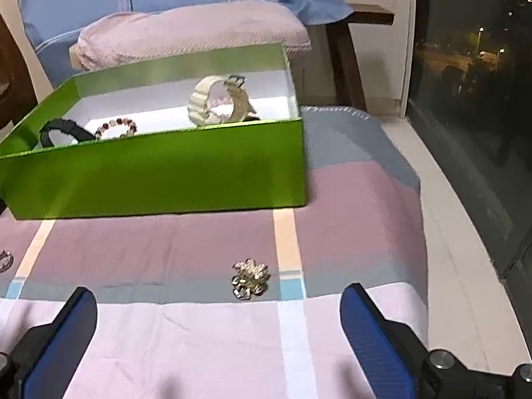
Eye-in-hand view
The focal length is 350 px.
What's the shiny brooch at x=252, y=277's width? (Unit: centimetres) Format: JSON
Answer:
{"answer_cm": 2.2}
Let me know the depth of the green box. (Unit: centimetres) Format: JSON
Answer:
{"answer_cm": 24.3}
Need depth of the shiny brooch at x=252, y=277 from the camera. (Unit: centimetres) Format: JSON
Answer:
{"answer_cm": 20.3}
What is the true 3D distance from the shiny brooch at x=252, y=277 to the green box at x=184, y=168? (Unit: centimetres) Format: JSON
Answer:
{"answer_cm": 9.1}
